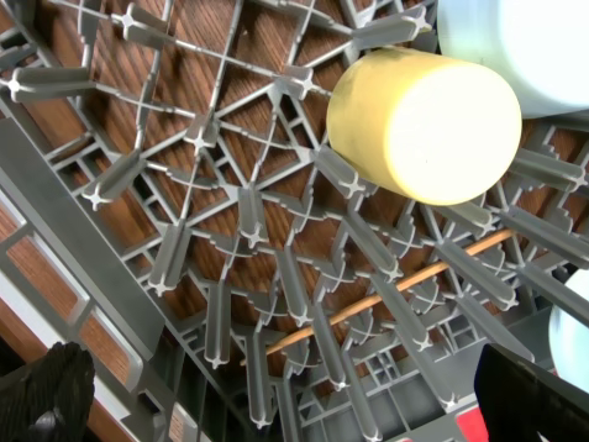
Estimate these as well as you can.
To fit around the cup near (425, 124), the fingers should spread 5.7 cm.
